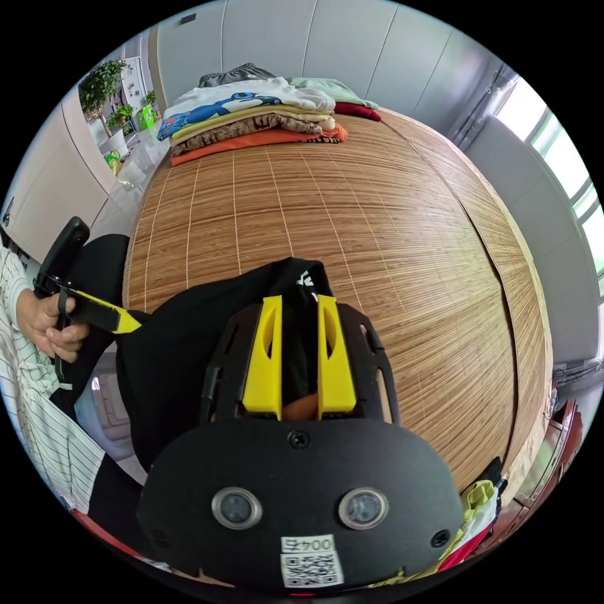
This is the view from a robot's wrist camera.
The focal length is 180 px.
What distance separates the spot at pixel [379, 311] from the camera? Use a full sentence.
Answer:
From where the picture was taken, the spot at pixel [379, 311] is about 24.4 centimetres away.
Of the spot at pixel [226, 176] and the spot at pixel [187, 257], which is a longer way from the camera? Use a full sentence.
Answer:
Measured from the camera, the farther of the spot at pixel [226, 176] and the spot at pixel [187, 257] is the spot at pixel [226, 176].
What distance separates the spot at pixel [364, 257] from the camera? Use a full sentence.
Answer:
In camera coordinates, the spot at pixel [364, 257] has a depth of 26.3 centimetres.
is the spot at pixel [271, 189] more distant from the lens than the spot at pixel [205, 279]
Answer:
Yes
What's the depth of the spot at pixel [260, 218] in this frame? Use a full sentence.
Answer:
The estimated depth of the spot at pixel [260, 218] from the camera is 25.6 centimetres.
